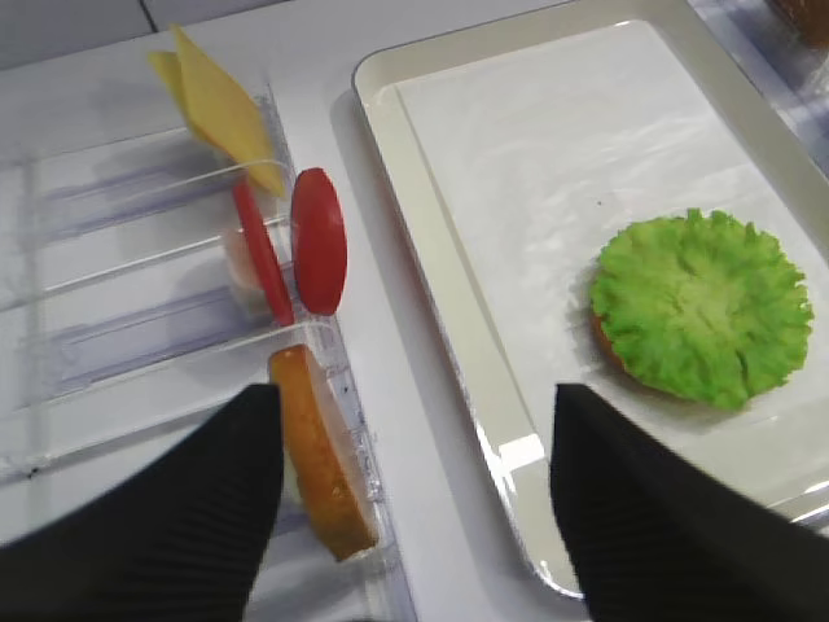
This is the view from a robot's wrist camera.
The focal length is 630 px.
Tell me the sideways offset of the tomato slice @ (317,230) relative to the end effector.
Options: 2.0 inches to the right | 2.0 inches to the left
Answer:
2.0 inches to the left
Estimate depth: the tomato slice @ (317,230).
Options: 7.7 inches | 13.1 inches | 22.2 inches | 37.6 inches
Answer:
13.1 inches
